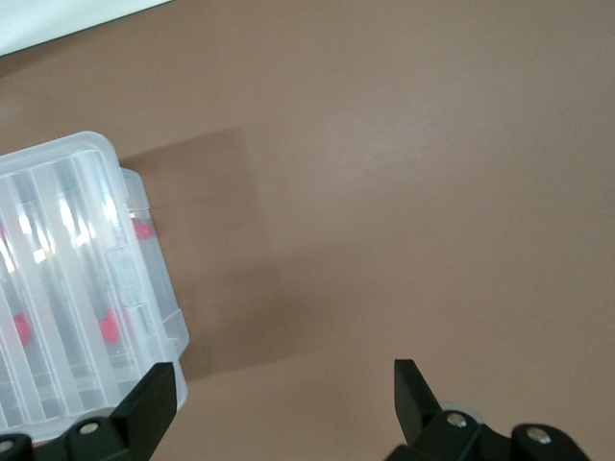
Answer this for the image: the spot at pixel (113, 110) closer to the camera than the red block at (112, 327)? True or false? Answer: False.
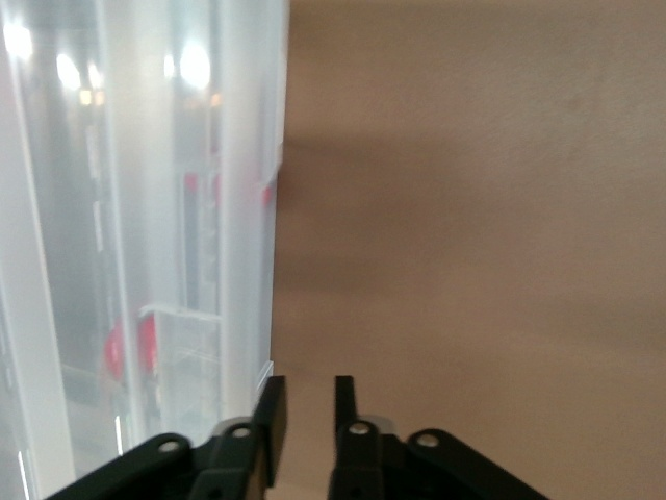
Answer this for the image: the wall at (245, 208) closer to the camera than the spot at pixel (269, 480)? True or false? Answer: False.
